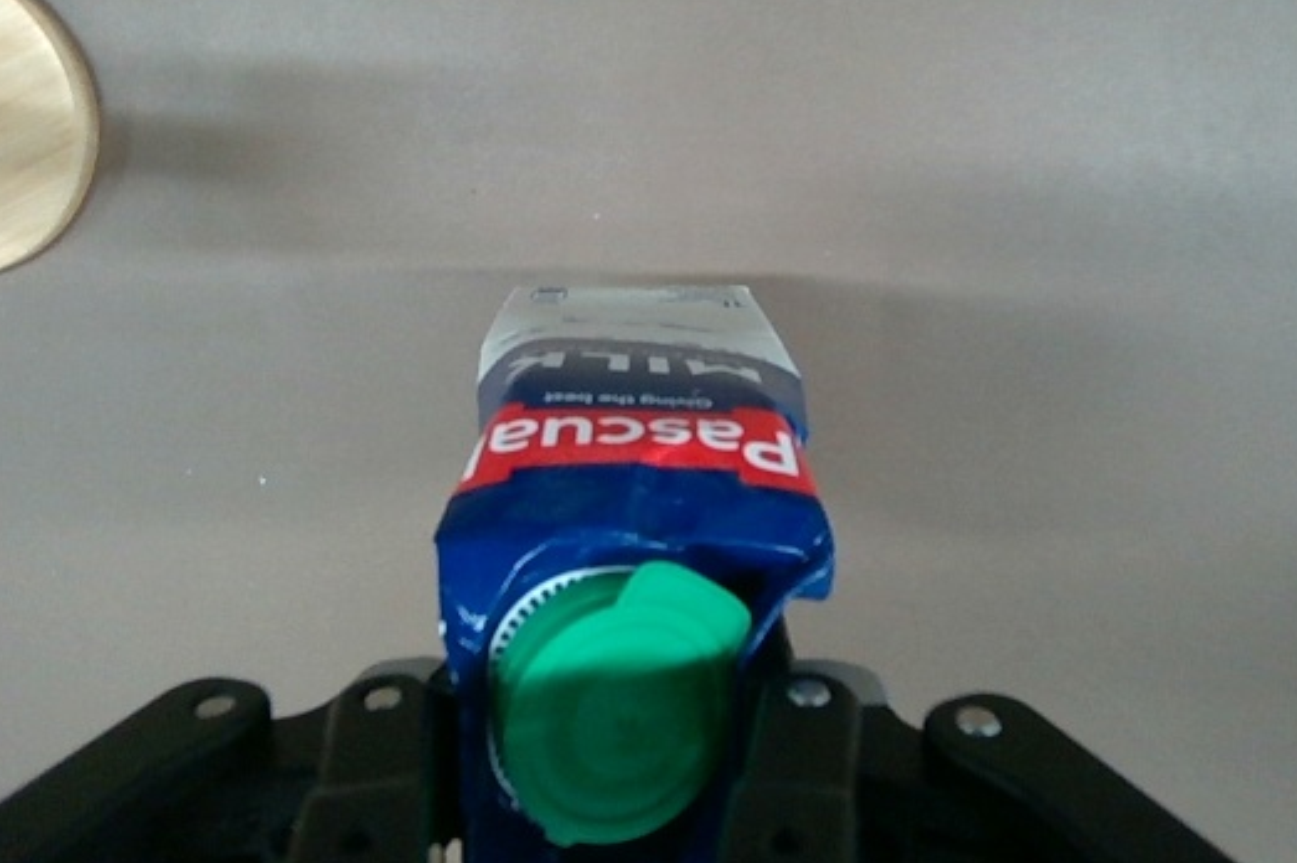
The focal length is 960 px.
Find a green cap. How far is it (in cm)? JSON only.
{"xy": [616, 673], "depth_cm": 11.2}
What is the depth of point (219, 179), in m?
0.378
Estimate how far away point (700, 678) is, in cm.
11.4
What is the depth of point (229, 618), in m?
0.405
